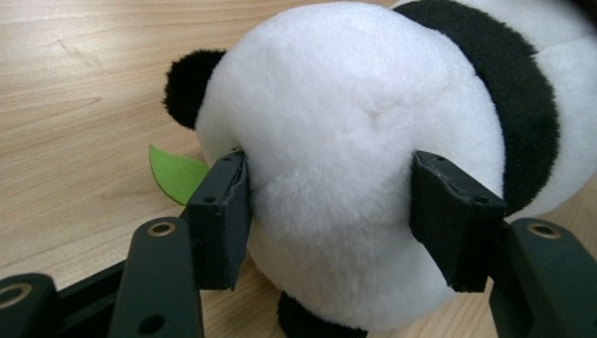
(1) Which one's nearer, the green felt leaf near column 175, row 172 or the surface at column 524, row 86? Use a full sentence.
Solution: From the camera's viewpoint, the closer of the green felt leaf near column 175, row 172 and the surface at column 524, row 86 is the surface at column 524, row 86.
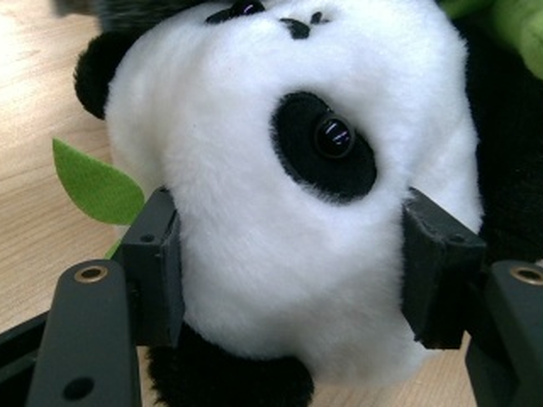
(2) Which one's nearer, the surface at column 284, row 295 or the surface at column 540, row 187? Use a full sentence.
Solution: From the camera's viewpoint, the closer of the surface at column 284, row 295 and the surface at column 540, row 187 is the surface at column 284, row 295.
